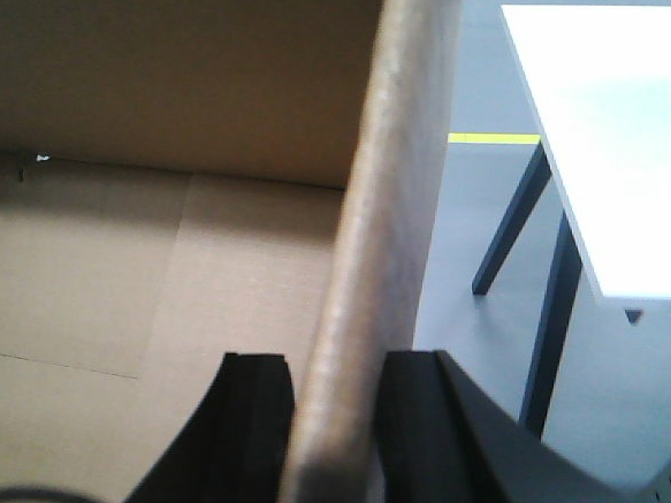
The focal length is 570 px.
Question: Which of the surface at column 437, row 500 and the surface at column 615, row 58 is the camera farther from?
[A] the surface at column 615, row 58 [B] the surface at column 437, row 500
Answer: [A] the surface at column 615, row 58

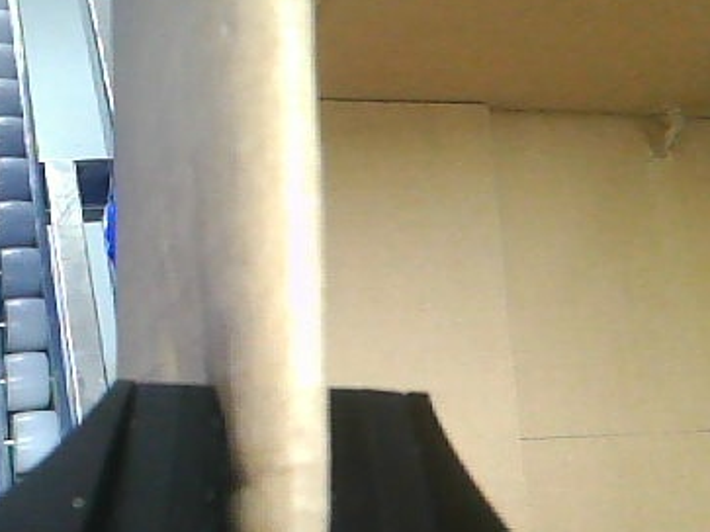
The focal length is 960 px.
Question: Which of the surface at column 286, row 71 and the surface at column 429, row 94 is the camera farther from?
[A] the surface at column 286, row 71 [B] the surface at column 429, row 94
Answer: [B] the surface at column 429, row 94

